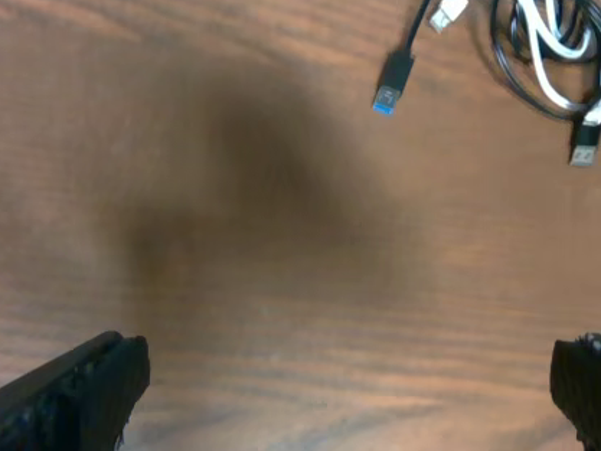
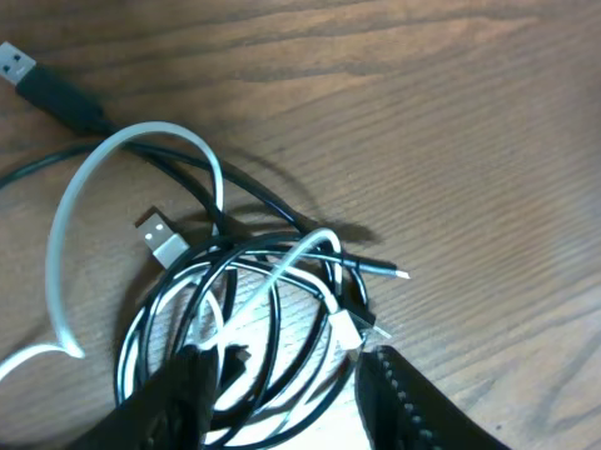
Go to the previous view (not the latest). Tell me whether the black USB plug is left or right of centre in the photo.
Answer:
right
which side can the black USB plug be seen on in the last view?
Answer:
left
